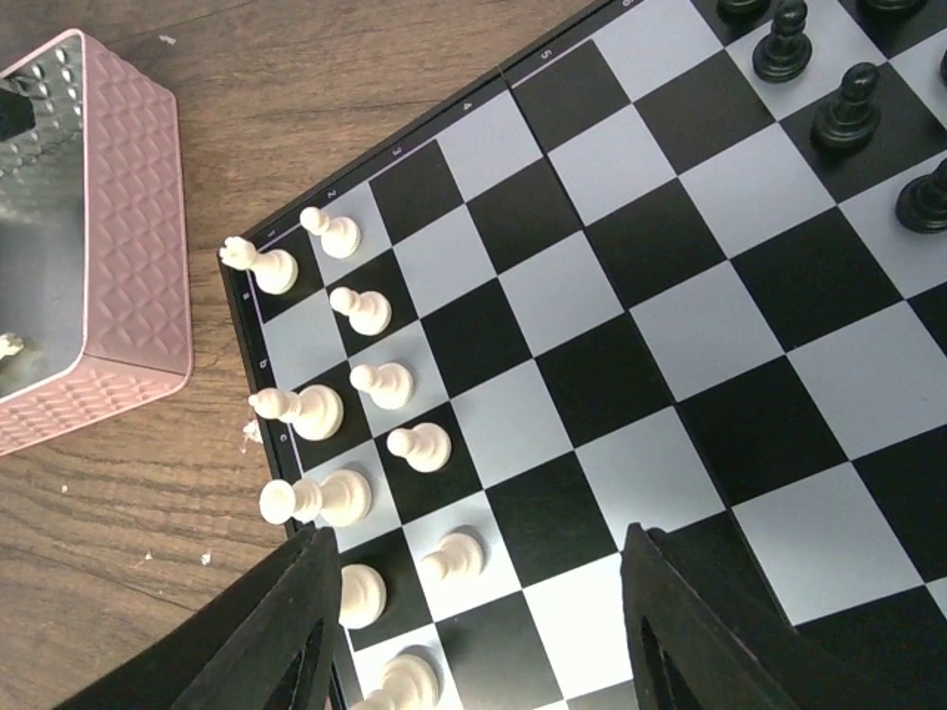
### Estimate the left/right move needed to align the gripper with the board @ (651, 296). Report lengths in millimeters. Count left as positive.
-52

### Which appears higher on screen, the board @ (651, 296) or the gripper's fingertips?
the board @ (651, 296)

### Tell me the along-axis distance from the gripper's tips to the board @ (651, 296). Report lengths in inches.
3.7

